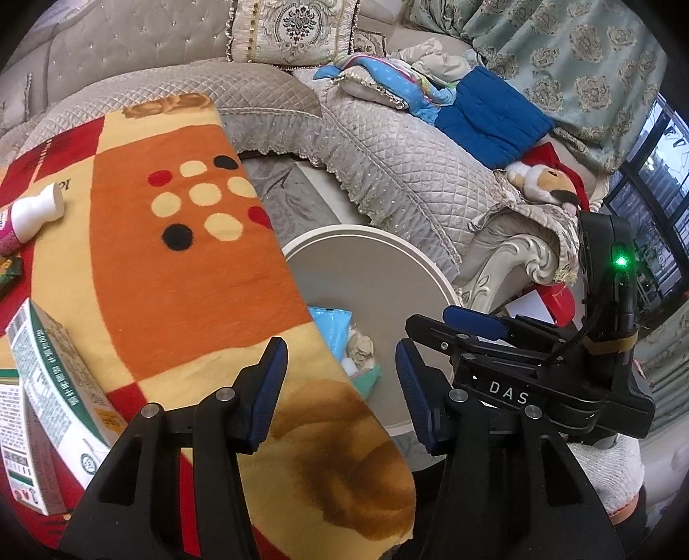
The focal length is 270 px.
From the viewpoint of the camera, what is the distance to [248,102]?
78.6cm

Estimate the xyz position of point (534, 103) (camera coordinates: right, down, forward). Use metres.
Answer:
(0.807, -0.742, 0.692)

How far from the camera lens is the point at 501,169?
799 mm

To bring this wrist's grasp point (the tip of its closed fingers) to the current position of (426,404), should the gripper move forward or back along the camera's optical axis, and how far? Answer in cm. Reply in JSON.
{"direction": "back", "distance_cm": 5.6}

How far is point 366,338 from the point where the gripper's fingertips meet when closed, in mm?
396

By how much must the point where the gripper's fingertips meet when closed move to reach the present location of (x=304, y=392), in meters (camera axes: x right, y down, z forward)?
(-0.023, 0.035, 0.027)

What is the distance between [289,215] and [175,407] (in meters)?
0.875

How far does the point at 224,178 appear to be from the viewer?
243 mm

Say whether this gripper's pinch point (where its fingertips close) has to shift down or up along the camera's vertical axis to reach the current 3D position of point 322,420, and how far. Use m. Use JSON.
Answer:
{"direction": "down", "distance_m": 0.052}

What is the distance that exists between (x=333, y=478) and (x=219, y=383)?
9.2 centimetres

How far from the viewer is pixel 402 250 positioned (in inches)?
14.47

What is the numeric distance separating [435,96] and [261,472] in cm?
120.6

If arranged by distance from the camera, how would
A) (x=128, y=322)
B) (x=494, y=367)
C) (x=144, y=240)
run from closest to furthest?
1. (x=494, y=367)
2. (x=128, y=322)
3. (x=144, y=240)

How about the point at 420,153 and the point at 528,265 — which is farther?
the point at 420,153

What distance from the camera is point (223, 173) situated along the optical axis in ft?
0.812

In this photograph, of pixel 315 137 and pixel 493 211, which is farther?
pixel 315 137

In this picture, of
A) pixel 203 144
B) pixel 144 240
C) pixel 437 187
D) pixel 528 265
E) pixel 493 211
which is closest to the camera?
pixel 144 240

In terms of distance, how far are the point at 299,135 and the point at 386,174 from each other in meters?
0.502

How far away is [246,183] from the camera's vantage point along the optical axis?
0.252 metres

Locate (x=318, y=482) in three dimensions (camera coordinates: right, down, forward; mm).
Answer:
(-14, 121, 126)

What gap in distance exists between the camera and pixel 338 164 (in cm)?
98.5

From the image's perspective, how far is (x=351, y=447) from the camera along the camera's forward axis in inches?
5.68

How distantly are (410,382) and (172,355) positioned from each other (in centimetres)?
14.4

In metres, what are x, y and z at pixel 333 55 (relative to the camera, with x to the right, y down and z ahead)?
(-0.041, -1.224, 1.054)

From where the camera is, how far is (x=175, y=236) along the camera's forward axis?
18.9 cm

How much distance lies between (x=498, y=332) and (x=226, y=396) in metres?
0.192

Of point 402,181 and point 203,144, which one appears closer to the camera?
point 203,144
